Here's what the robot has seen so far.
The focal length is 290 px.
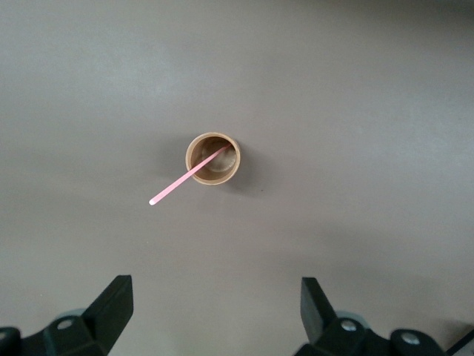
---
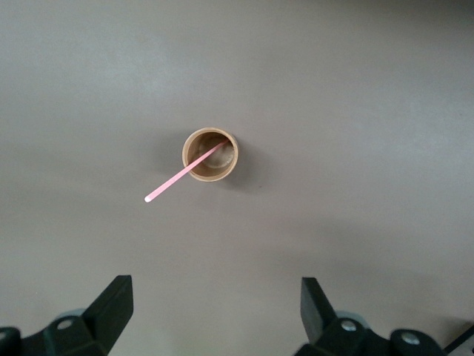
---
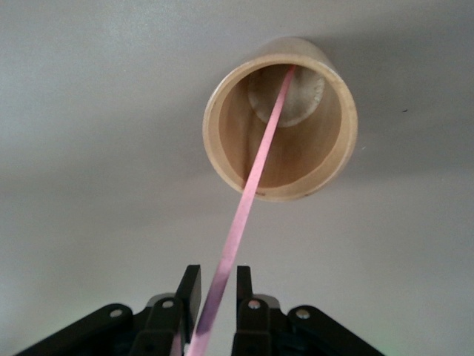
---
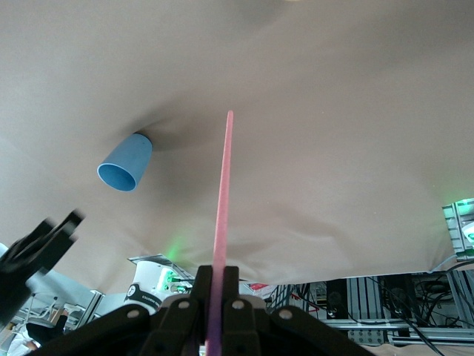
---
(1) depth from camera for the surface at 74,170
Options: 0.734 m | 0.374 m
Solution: 0.734 m
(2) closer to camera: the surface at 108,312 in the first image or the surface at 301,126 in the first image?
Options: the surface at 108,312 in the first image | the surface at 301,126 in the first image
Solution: the surface at 108,312 in the first image
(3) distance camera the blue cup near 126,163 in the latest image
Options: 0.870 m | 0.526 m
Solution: 0.526 m
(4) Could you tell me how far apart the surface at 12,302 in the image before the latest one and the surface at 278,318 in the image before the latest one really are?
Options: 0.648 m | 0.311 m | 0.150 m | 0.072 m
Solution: 0.648 m
